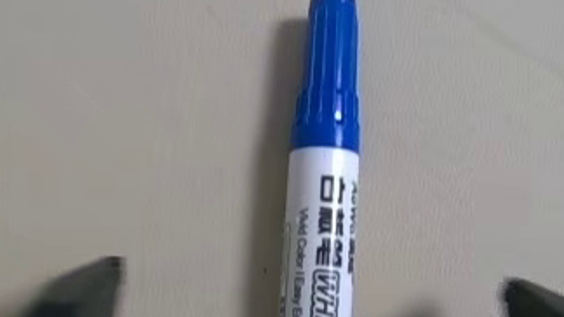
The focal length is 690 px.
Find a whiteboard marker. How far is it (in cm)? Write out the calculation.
Pixel: (315, 281)
Edges: (280, 283), (352, 287)
Size in pixels = √((352 - 280)² + (287 - 283)²) = 72 px
Physical size ≈ 1.4 cm
Distance from the camera = focal length × physical size / size in pixels = 690 × 1.4 / 72 = 13.4 cm
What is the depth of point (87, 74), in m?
0.14
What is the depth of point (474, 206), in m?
0.15
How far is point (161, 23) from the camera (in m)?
0.14
